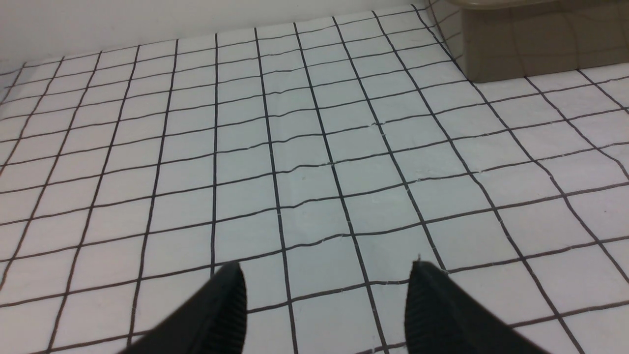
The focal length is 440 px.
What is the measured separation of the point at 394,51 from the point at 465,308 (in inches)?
16.49

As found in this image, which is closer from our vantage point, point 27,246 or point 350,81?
point 27,246

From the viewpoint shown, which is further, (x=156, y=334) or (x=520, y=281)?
(x=520, y=281)

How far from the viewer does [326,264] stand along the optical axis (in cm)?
28.3

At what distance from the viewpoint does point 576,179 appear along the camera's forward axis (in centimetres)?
31.3

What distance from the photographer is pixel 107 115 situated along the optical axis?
0.44m

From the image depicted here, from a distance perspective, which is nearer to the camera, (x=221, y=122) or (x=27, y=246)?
(x=27, y=246)

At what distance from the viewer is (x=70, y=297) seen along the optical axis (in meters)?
0.29

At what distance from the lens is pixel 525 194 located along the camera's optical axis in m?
0.31

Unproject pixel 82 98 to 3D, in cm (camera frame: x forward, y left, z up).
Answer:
(47.2, 24.8, 8.9)

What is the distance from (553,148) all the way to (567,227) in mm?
79

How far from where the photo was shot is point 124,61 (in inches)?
20.55

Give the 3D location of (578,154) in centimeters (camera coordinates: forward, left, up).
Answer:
(33.0, -19.4, 2.1)

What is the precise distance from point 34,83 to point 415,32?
43.7cm

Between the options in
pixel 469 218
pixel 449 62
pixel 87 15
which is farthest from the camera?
pixel 87 15

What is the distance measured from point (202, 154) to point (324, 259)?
0.16 metres

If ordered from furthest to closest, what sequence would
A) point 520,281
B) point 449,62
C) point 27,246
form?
1. point 449,62
2. point 27,246
3. point 520,281

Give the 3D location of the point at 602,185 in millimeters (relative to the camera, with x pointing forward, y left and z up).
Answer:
(306, -196, -2)

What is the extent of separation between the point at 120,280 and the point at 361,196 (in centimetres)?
17.3

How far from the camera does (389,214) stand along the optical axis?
12.14 inches

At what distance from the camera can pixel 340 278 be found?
0.28 m

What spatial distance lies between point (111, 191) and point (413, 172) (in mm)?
239

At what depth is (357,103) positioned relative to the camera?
1.347 feet
